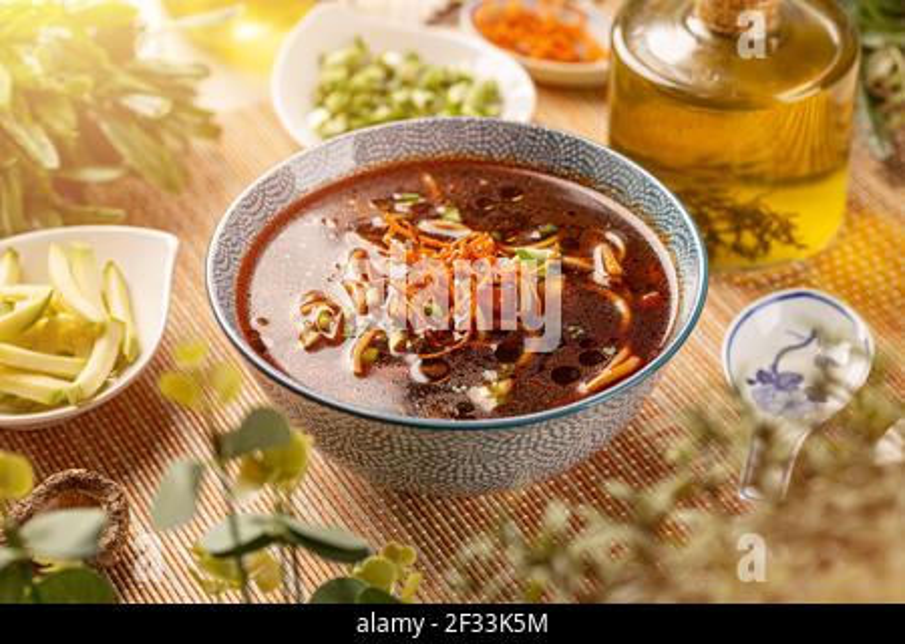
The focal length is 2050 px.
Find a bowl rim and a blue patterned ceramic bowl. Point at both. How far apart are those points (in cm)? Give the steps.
Bowl rim: pixel (463, 423), depth ≈ 65.2 cm
Blue patterned ceramic bowl: pixel (437, 437), depth ≈ 66.0 cm
Gap across the image ≈ 1.0 cm
Depth gap = 66.0 - 65.2 = 0.8 cm
Distance = sqrt(gap across the image^2 + depth gap^2) = sqrt(1.0^2 + 0.8^2) = 1.3 cm
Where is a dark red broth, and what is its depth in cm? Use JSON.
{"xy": [483, 224], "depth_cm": 77.7}
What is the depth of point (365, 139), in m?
0.791
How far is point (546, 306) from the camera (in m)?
0.734
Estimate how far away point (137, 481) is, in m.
0.743
